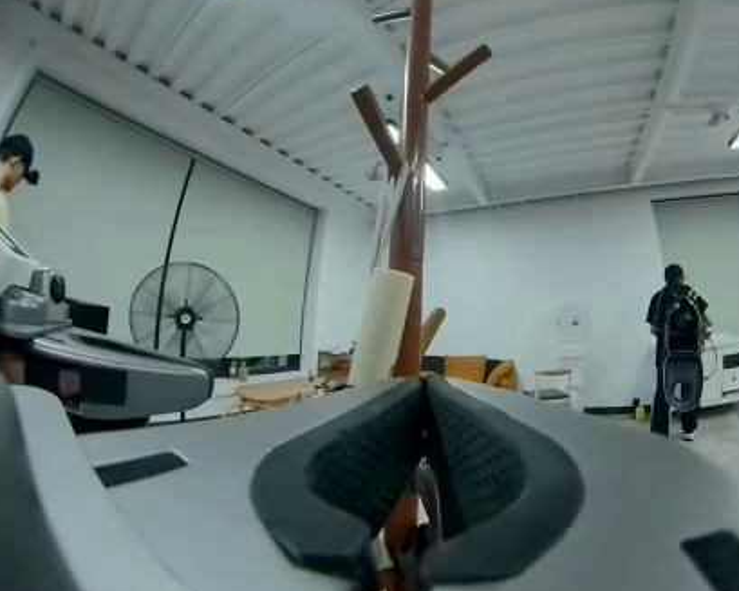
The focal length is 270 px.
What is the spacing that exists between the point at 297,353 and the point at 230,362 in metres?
1.267

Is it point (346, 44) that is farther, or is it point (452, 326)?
point (452, 326)

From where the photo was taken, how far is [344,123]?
10.435 feet

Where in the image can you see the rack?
[414,120]

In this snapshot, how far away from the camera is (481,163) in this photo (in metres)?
3.732

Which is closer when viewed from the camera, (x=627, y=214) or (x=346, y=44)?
(x=346, y=44)

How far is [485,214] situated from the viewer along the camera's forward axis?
479.3 centimetres

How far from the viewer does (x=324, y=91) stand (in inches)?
102.45

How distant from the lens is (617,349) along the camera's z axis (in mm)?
3208

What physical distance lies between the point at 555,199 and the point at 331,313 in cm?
475.5

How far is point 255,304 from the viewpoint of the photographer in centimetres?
445.6

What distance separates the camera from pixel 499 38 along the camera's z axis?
159.8cm

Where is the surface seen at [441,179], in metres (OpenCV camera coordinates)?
(0.957, -1.557, 3.364)

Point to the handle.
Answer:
(383,318)

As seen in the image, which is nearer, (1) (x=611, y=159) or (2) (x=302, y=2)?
(2) (x=302, y=2)

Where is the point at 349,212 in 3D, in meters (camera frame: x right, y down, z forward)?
(-0.449, -1.721, 5.569)

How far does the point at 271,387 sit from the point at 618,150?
6130 mm

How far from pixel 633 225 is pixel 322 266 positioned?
5.605 m

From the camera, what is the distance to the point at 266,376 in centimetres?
456.0
